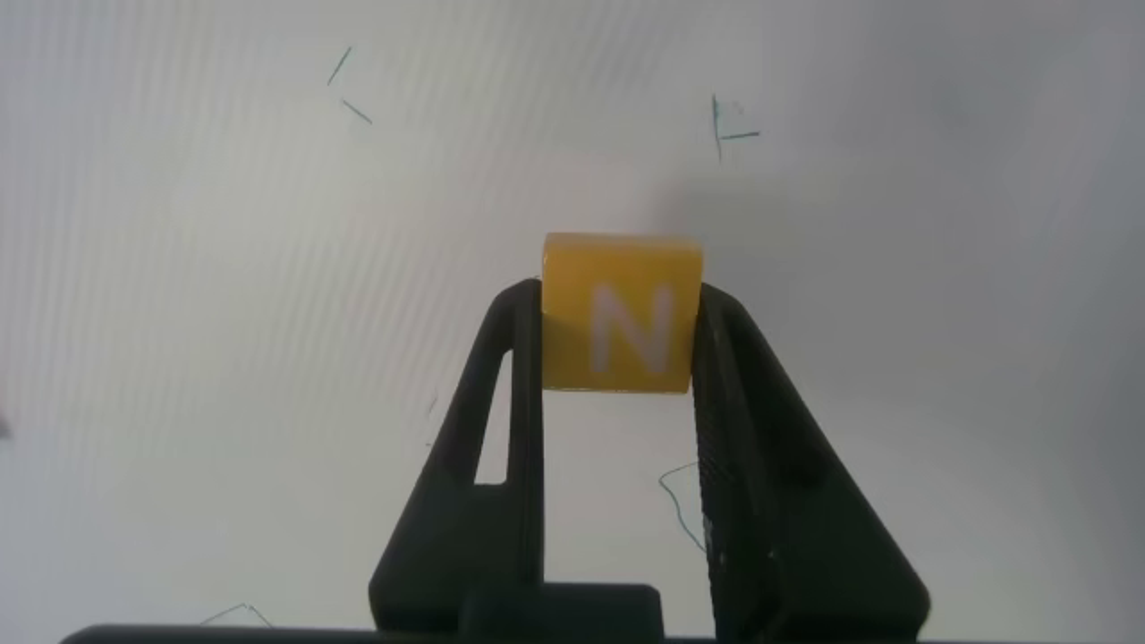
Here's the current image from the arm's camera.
**Question:** How wide should I open the fingers to get around the block @ 618,278, in inches? Tell me briefly.
**Answer:** The block @ 618,278 is approximately 1.2 in in width.

**Question:** From the camera, how far is the block @ 618,278, in inches? Tell me briefly.
**Answer:** Along the camera's viewing axis, the block @ 618,278 is 4.6 in out.

